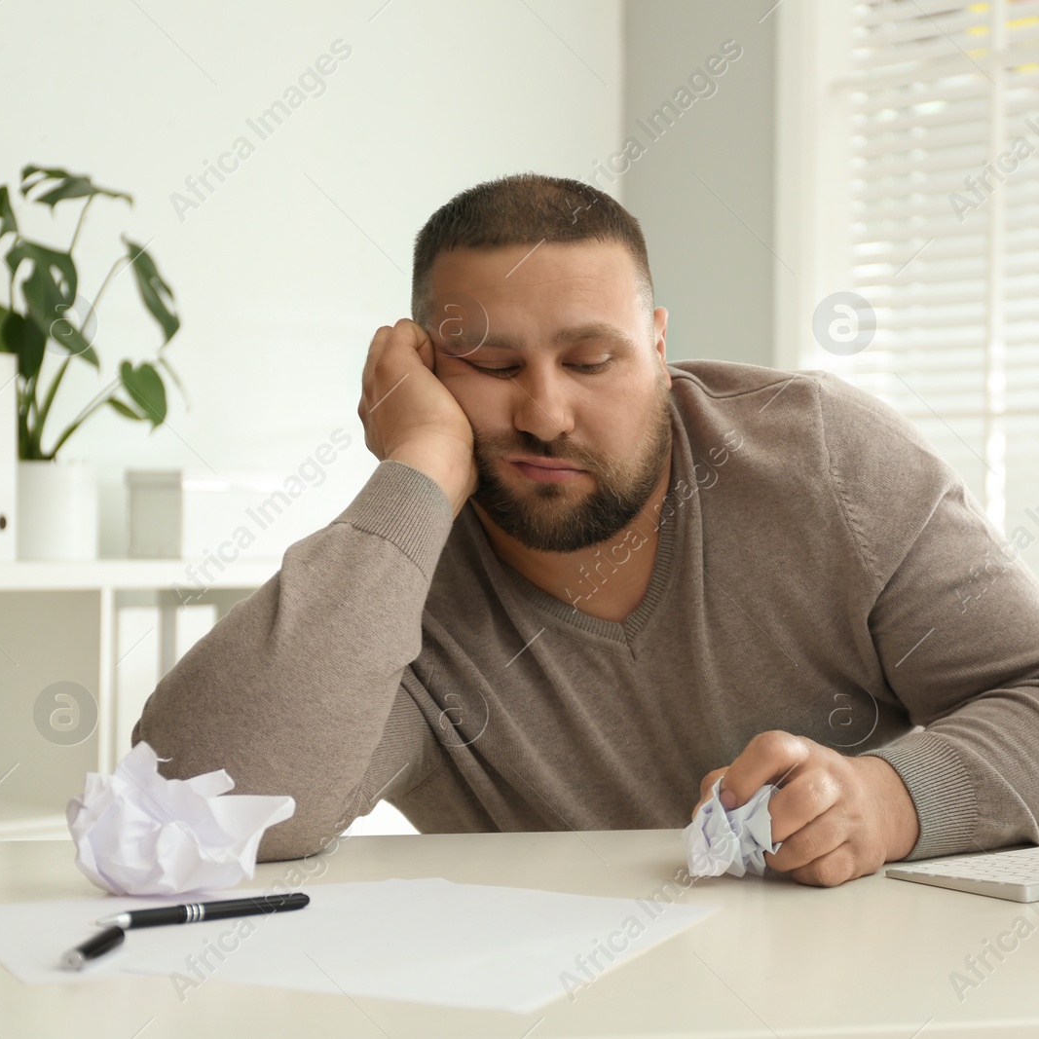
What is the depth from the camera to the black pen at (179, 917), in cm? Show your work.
Opposite edges: (61, 961), (307, 894)
True size parallel to the image plane: about 14.5 cm
Size in pixels = sqrt((307 - 61)^2 + (961 - 894)^2) = 255 px
Focal length: about 1330 px
Depth = focal length * true size / size in pixels = 1330 * 14.5 / 255 = 75.6 cm
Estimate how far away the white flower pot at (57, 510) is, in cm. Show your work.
Opposite edges: (57, 461), (57, 560)
True size parallel to the image plane: about 15.6 cm
Size in pixels = 560 - 461 = 99 px
Depth = focal length * true size / size in pixels = 1330 * 15.6 / 99 = 209.6 cm
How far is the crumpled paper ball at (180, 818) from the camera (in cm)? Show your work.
Opposite edges: (67, 808), (295, 808)
True size parallel to the image plane: about 14.3 cm
Size in pixels = 295 - 67 = 228 px
Depth = focal length * true size / size in pixels = 1330 * 14.3 / 228 = 83.4 cm
